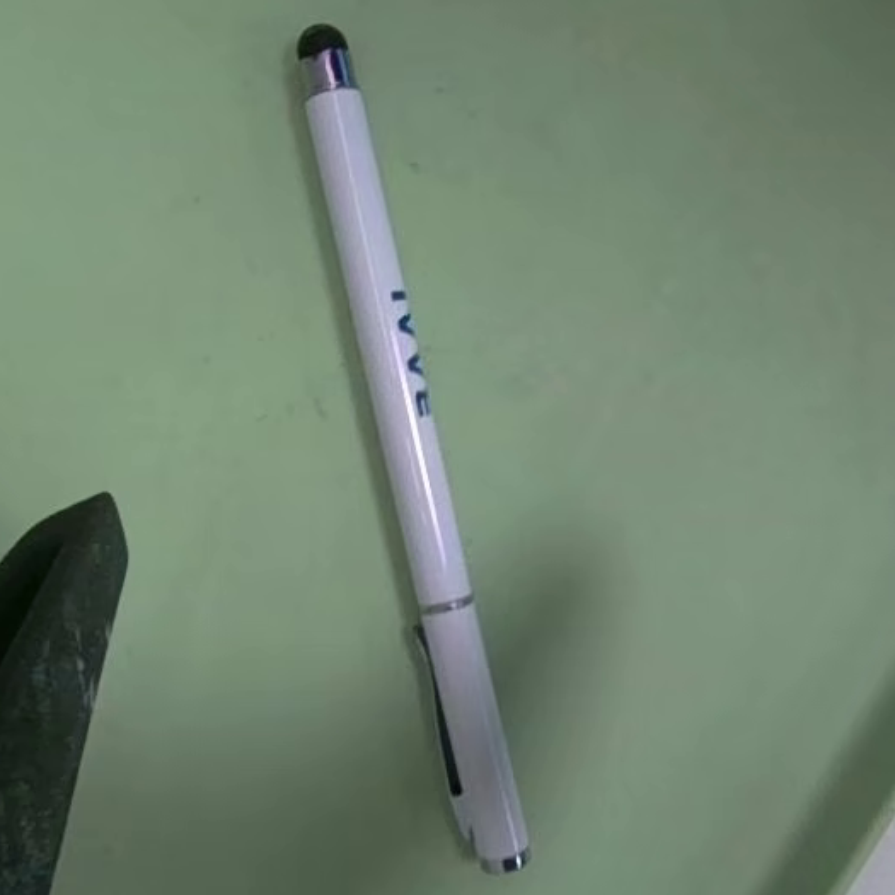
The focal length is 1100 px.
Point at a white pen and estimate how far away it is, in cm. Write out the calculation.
Location: (478, 757)
Endpoints: (315, 25), (501, 873)
Apparent size = √((501 − 315)² + (873 − 25)²) = 868 px
True size ≈ 14.1 cm
Depth = focal length × true size ÷ apparent size = 1100 × 14.1 ÷ 868 = 17.9 cm
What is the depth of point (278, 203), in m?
0.180
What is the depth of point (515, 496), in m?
0.188
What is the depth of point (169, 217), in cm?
17.8
